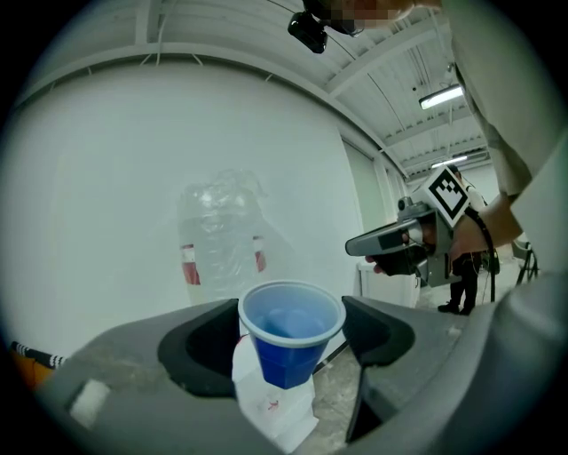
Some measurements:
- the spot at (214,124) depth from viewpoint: 24.7 inches.
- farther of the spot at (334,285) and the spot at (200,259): The spot at (334,285).
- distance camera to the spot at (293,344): 2.7 inches.
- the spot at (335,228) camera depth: 41.5 inches.
